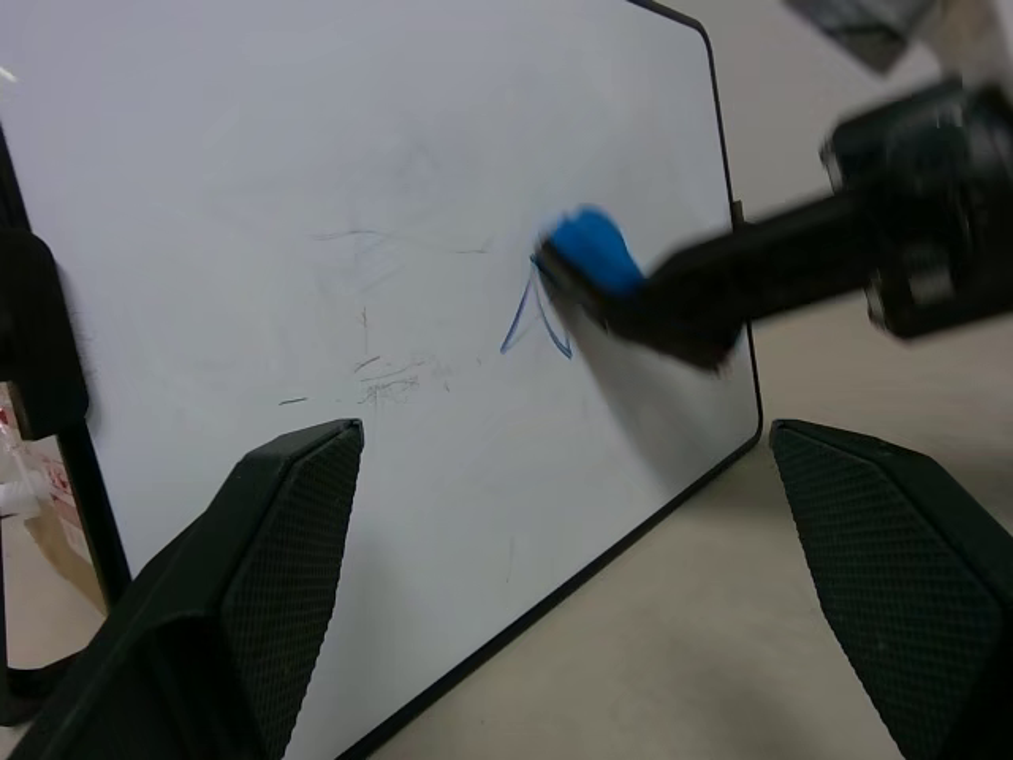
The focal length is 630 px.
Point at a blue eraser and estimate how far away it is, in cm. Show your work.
Pixel: (586, 238)
Endpoints: (566, 217), (637, 288)
Size in pixels = √((637 - 566)² + (288 - 217)²) = 100 px
Real size ≈ 3.2 cm
Distance from the camera = focal length · real size / size in pixels = 630 · 3.2 / 100 = 20.2 cm
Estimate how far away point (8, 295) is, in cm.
9.7
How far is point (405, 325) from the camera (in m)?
0.160
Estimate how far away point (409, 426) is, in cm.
15.9
